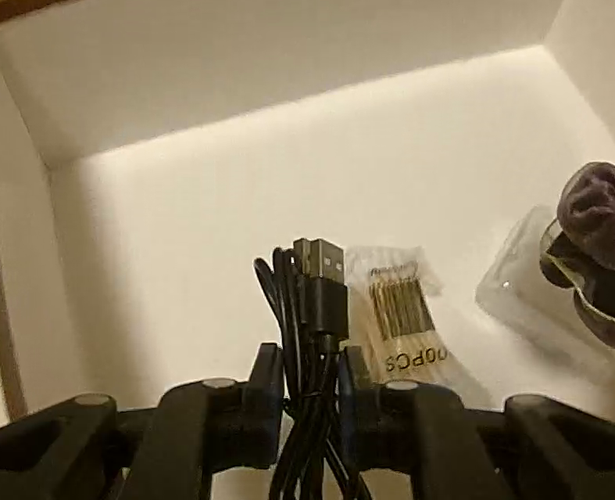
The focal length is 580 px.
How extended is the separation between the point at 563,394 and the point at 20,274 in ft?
0.81

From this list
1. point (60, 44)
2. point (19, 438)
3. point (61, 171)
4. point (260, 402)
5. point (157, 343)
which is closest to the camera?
point (19, 438)

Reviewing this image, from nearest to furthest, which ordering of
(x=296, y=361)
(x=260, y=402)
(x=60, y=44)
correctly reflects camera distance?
1. (x=260, y=402)
2. (x=296, y=361)
3. (x=60, y=44)

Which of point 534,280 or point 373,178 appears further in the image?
point 373,178

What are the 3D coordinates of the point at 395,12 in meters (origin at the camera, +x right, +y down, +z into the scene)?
(0.047, -0.128, 0.293)

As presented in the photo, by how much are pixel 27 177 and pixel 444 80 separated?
24.8 centimetres

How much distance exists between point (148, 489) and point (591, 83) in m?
0.37

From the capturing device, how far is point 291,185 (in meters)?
0.30

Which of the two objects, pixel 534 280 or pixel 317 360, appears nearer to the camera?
pixel 317 360

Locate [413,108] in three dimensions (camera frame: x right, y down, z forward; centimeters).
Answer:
(6.3, -8.3, 33.2)

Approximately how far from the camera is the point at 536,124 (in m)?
0.34

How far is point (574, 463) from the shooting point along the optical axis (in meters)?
0.07

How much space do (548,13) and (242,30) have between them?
0.21 m

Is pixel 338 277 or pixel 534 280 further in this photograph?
pixel 534 280

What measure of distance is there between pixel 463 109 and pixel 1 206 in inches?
10.36

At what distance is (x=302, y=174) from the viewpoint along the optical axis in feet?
1.01

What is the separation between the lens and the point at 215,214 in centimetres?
29.2

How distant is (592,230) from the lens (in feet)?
0.53

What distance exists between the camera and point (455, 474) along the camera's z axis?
0.07m

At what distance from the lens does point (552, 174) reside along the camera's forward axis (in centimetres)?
32.1

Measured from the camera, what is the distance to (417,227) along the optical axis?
0.975 ft

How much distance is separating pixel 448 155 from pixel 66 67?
20.8cm

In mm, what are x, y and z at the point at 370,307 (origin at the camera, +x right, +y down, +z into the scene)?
(27, 25, 248)
